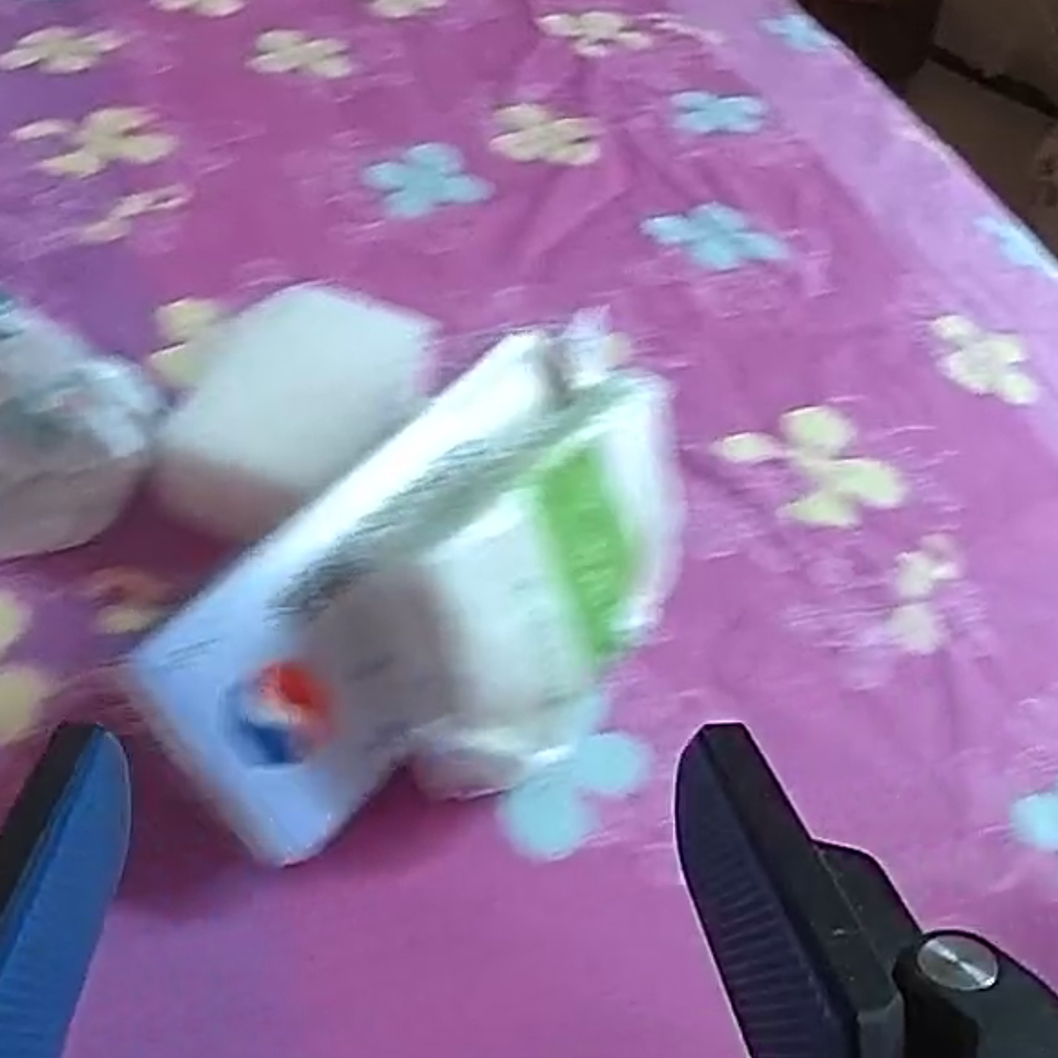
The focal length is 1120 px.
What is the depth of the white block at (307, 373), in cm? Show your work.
True span ≈ 6.8 cm
Edge pixels: (158, 499), (390, 305)
Span in pixels = sqrt((390 - 158)^2 + (499 - 305)^2) = 302 px
Depth = focal length * true span / span in pixels = 1120 * 6.8 / 302 = 25.2 cm
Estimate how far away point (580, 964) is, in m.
0.187
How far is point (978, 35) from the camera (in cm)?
148.0
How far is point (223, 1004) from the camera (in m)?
0.175
